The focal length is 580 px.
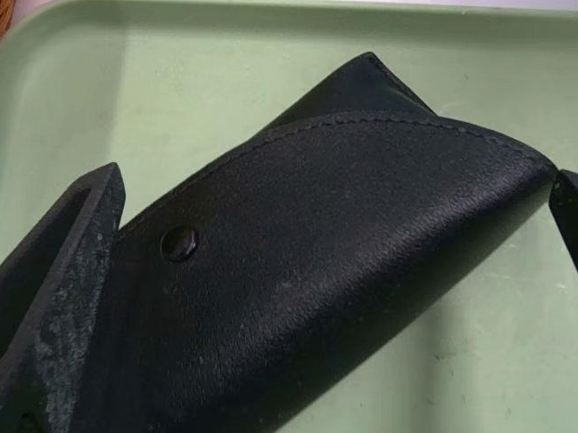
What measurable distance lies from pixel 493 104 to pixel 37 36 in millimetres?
157

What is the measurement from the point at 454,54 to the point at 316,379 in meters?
0.117

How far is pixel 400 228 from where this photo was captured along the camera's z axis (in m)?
0.141

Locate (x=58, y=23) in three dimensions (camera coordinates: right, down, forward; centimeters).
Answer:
(-8.1, -6.8, 20.0)

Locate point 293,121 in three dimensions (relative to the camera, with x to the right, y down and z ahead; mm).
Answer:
(1, -27, 165)

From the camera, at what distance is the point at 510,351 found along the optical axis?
169 millimetres

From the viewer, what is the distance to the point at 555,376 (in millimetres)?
166

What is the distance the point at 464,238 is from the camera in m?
0.143

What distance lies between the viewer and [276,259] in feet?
0.467

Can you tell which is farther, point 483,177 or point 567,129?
point 567,129

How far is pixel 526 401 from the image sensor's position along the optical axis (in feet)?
0.543

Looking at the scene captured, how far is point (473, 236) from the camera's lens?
0.144 meters

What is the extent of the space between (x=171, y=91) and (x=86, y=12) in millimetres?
41

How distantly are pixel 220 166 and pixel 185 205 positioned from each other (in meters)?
0.015

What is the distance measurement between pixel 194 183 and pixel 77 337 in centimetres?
7.0

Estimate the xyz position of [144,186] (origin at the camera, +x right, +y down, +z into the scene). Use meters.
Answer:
(-0.048, -0.010, 0.190)

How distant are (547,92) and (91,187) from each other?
5.85 inches

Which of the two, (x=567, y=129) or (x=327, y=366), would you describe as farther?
(x=567, y=129)

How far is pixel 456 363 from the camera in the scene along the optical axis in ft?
0.555

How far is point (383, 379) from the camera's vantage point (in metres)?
0.170

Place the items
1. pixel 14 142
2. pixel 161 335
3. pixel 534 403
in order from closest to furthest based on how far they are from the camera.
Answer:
pixel 161 335
pixel 534 403
pixel 14 142

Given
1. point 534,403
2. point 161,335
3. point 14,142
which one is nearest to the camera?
point 161,335
